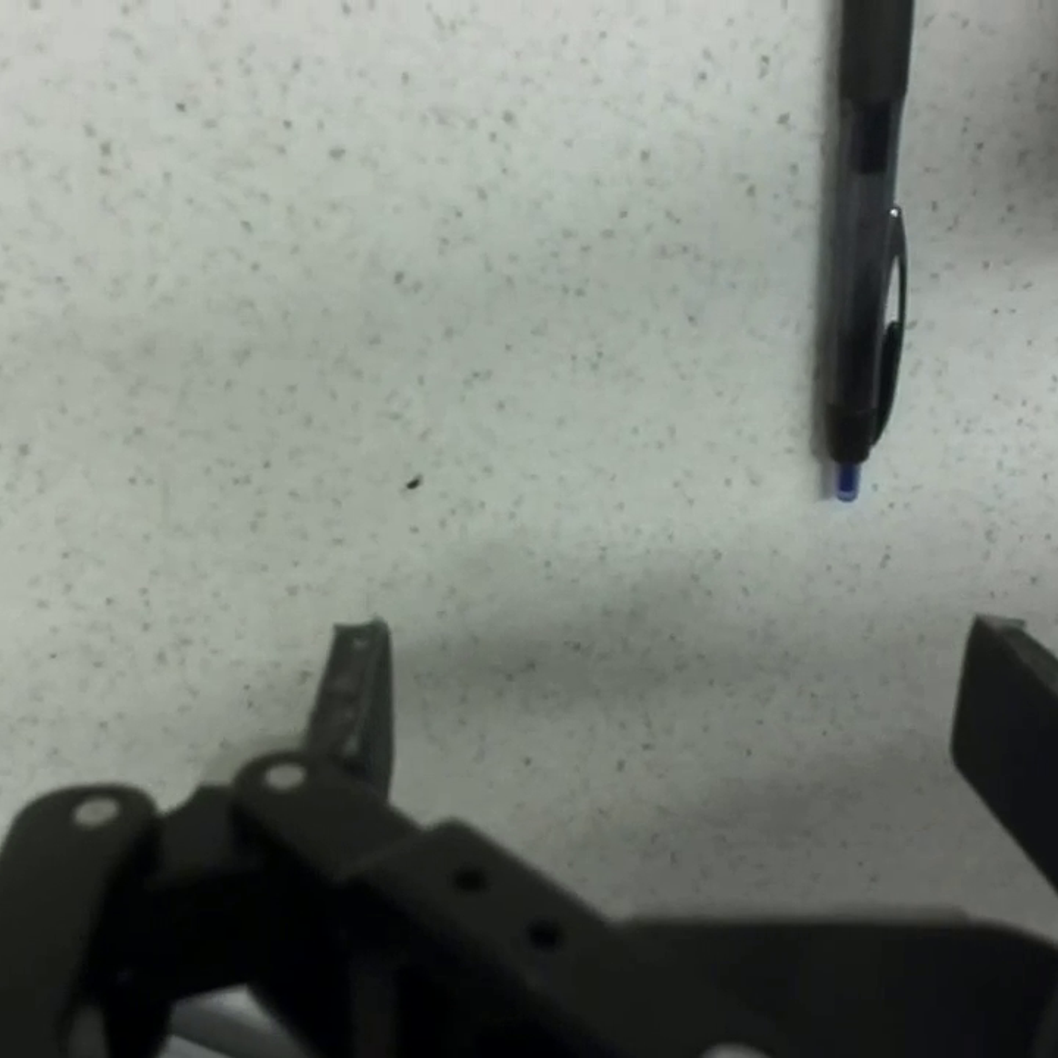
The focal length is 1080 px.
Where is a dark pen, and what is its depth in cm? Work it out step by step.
Pixel: (863, 279)
Opposite edges: (823, 246), (904, 251)
Apparent size = √((904 − 823)² + (251 − 246)²) = 81 px
Real size ≈ 1.7 cm
Depth = focal length × real size / apparent size = 1080 × 1.7 / 81 = 22.7 cm
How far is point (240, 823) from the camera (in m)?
0.112
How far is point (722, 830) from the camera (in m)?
0.277
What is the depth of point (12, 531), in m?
0.207
